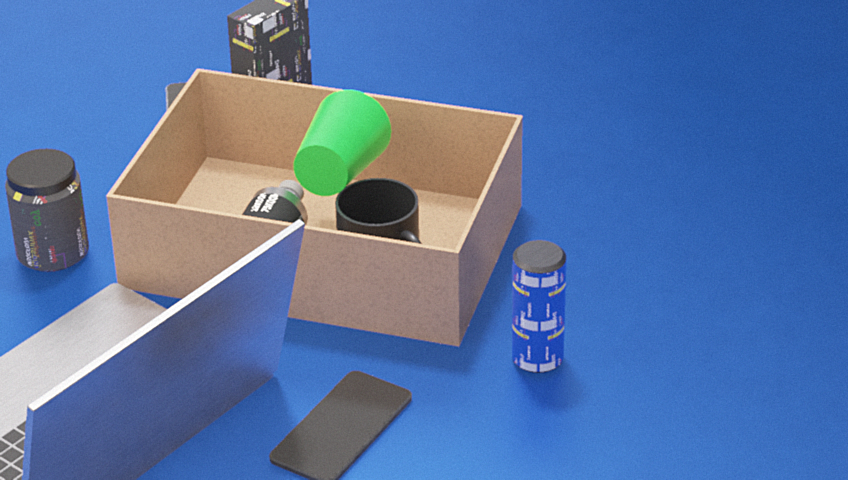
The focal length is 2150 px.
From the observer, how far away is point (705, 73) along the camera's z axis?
263.8 centimetres

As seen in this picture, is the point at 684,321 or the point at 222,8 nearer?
the point at 684,321

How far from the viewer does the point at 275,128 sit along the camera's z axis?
2.449 meters

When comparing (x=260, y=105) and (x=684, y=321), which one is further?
(x=260, y=105)

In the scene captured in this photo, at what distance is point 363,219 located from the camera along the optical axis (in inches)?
91.01

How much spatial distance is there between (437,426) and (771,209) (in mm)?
520

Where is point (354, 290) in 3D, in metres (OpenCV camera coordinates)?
(-0.072, 0.052, 2.215)

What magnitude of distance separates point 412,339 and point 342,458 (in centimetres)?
20.3

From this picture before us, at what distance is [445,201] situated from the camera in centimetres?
242.2

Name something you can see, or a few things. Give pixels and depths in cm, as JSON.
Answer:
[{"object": "phone", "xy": [340, 427], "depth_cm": 210.7}, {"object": "can", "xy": [538, 306], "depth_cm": 212.6}]

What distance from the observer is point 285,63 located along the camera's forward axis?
8.070ft

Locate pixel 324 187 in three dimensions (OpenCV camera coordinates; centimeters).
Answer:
(-10.5, -5.5, 226.2)

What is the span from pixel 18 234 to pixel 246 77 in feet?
1.033

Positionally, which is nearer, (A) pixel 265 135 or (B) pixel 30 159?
(B) pixel 30 159

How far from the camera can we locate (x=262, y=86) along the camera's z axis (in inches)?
95.27

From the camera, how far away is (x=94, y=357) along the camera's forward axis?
2.194 metres

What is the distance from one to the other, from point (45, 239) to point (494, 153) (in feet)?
1.637

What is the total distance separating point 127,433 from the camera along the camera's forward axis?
78.29 inches
